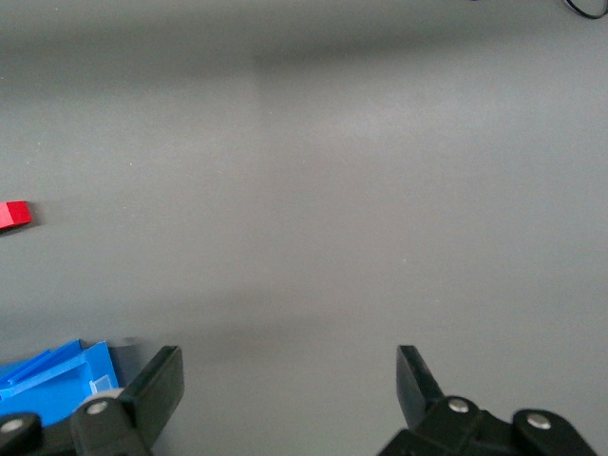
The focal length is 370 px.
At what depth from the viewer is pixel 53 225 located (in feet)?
1.933

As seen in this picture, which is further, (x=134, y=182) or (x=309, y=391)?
(x=309, y=391)

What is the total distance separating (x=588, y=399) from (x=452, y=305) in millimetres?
283

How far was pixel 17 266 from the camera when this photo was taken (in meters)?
0.599

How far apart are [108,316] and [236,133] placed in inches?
14.55

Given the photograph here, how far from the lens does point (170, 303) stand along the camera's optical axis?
602mm

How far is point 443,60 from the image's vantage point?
0.540 metres

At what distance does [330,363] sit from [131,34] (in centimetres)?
60.0

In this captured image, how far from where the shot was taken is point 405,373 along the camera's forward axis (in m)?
0.135

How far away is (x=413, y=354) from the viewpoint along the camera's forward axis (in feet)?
0.452

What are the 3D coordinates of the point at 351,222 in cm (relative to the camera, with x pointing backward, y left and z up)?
(-57.6, -7.0, 1.0)

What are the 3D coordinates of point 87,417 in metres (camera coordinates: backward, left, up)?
(-0.101, 0.061, -0.052)

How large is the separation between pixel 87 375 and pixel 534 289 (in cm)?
70.5

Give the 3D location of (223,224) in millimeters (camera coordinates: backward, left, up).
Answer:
(-581, 131, 8)

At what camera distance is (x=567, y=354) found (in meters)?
0.596

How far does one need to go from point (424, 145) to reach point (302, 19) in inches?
10.23

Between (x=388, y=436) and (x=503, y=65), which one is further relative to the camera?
(x=388, y=436)

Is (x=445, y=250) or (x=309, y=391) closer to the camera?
(x=445, y=250)

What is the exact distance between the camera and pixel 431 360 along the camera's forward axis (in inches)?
23.75

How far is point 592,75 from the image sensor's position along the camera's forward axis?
0.537 meters

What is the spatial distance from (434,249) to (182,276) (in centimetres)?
40.5
